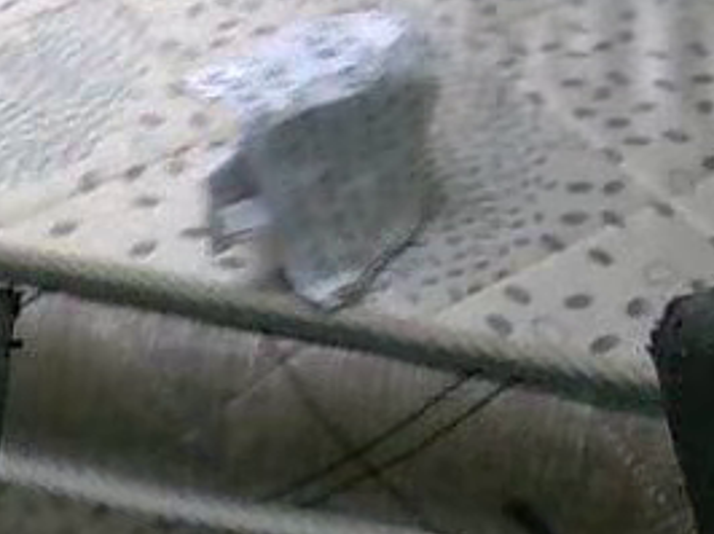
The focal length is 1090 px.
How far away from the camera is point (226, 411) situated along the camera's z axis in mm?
333

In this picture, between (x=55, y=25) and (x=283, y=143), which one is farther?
(x=55, y=25)

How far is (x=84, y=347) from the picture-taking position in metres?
0.34

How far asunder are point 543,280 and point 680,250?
45 millimetres

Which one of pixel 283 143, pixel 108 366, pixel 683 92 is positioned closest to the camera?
pixel 283 143

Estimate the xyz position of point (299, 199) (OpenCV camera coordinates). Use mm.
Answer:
(-17, -19, 314)

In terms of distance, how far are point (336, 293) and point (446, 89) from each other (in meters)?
0.11

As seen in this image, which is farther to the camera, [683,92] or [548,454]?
[683,92]

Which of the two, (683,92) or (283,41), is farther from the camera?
(683,92)

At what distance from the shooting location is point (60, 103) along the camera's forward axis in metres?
0.39

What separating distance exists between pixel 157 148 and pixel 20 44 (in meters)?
0.09

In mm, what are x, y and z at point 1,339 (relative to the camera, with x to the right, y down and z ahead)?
(-31, 6, 94)

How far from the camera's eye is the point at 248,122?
11.68 inches

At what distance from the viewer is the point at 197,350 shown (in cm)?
33.0

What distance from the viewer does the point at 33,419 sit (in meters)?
0.35

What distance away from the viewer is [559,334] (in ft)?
1.07

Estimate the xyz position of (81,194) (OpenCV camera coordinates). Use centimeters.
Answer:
(-9.2, -2.4, 36.0)

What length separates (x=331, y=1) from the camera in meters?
0.44

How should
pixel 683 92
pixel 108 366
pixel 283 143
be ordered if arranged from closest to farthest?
pixel 283 143
pixel 108 366
pixel 683 92

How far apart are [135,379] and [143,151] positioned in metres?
0.09

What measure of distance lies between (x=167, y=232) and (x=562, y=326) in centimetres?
12.6

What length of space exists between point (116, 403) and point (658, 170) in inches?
7.63

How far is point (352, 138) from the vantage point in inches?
12.52
